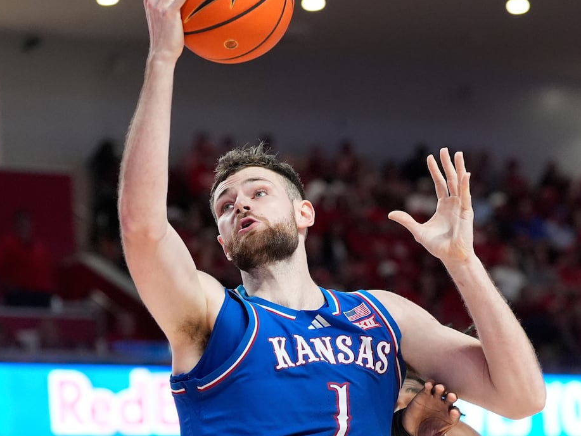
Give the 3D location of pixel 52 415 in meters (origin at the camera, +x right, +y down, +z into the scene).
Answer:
(-2.17, 1.80, 13.13)

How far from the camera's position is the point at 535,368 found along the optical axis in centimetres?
369

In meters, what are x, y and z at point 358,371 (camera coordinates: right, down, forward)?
(0.18, 0.40, 3.71)

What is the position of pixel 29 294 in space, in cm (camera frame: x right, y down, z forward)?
(-267, 78, 1481)

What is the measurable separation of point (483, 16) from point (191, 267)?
1717 cm

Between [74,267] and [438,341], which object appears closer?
[438,341]

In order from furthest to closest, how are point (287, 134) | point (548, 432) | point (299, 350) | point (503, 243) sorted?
point (287, 134) > point (503, 243) > point (548, 432) > point (299, 350)

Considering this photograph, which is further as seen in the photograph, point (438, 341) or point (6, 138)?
point (6, 138)

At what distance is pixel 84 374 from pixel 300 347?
9824 millimetres

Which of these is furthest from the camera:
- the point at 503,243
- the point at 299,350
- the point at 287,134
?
the point at 287,134

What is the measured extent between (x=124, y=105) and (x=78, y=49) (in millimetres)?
1050

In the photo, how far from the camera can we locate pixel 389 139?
75.1 feet

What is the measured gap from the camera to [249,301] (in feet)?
12.3

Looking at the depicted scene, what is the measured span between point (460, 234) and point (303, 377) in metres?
0.54

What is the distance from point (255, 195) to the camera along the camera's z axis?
3.82 metres

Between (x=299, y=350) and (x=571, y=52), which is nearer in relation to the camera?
(x=299, y=350)

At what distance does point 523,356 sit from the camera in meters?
3.66

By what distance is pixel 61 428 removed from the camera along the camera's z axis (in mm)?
13123

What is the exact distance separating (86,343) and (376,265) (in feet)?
14.2

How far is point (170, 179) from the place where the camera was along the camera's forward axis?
1854 cm

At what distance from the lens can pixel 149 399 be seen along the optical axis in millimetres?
13441

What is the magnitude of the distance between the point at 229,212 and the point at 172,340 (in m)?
0.42

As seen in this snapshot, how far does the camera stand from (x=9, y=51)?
2101cm
